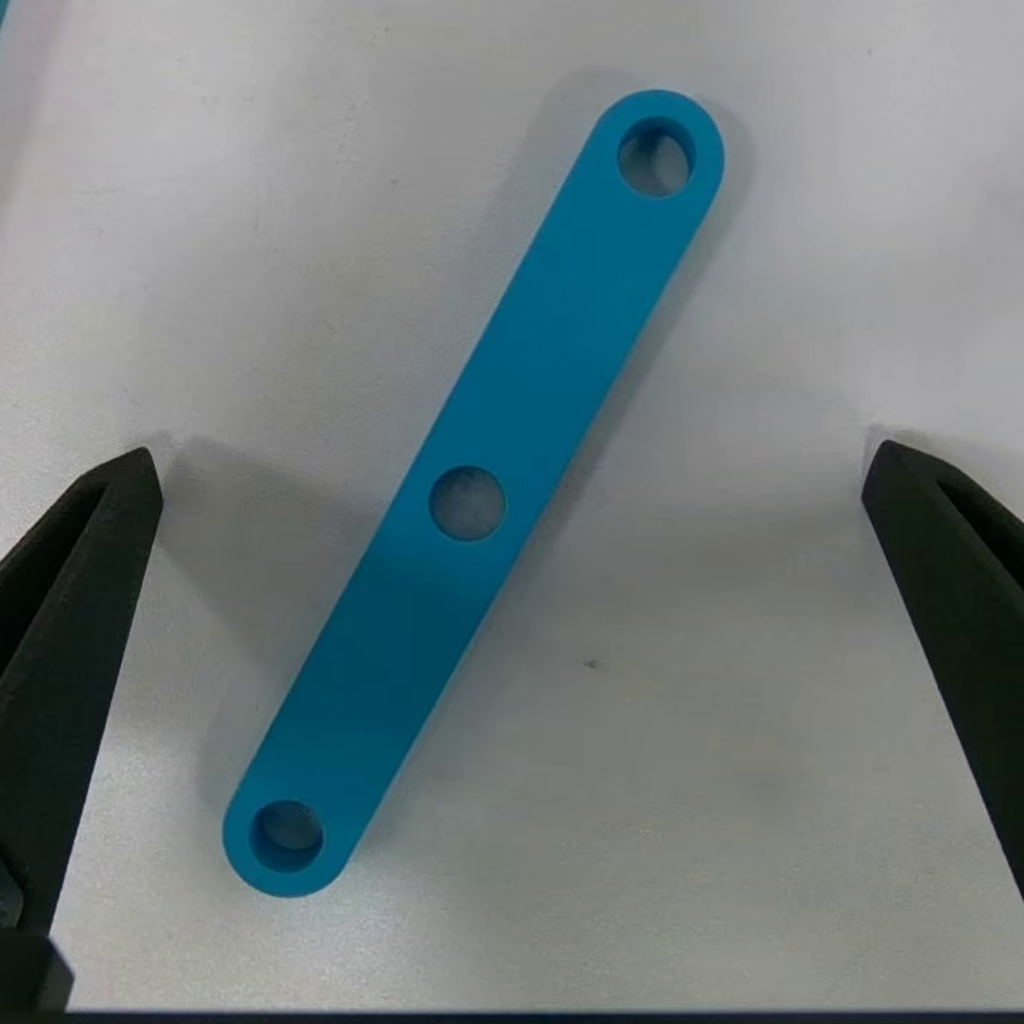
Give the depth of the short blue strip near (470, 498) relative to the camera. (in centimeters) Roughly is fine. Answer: The depth is 13 cm.
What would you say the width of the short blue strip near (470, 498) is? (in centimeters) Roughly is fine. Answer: It measures about 2 cm.
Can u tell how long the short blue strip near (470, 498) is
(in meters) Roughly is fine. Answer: Roughly 0.12 m at its longest.
